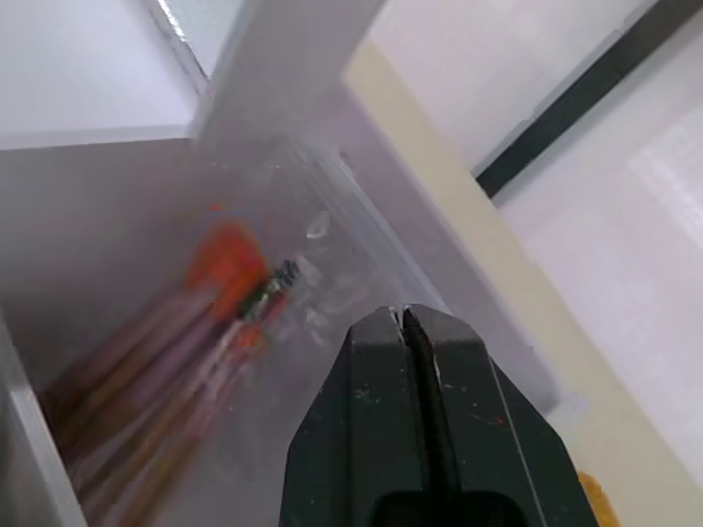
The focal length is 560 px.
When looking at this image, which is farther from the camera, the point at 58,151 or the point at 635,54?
the point at 635,54

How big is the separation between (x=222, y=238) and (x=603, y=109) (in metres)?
0.529

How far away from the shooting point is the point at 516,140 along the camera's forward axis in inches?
24.30

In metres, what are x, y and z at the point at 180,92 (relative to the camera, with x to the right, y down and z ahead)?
(-0.047, -0.047, 0.155)

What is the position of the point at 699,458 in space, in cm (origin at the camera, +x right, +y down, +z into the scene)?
(34.1, 19.1, 53.1)

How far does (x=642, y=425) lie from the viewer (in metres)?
0.442

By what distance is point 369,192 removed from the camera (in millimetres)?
192

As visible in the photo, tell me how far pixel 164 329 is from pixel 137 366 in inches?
0.54

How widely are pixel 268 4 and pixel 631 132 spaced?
1.800 feet

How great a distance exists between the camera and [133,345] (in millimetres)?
172

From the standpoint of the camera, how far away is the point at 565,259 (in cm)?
62.0

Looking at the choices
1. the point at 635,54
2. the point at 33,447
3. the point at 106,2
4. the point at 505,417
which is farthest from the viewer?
the point at 635,54

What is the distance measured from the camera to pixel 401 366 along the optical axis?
0.231 feet

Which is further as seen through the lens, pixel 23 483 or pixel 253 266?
pixel 253 266

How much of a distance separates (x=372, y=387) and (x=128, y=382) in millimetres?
126

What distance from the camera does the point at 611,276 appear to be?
0.584 m

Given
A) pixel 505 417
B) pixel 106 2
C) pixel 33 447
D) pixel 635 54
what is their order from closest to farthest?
pixel 505 417
pixel 33 447
pixel 106 2
pixel 635 54

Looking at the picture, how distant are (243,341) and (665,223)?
51.2 centimetres

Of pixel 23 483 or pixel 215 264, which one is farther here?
pixel 215 264

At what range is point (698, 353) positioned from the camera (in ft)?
1.743

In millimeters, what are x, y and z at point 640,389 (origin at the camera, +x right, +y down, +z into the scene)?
(300, 130, 566)

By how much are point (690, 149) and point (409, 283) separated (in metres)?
0.481

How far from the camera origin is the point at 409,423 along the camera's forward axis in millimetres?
62
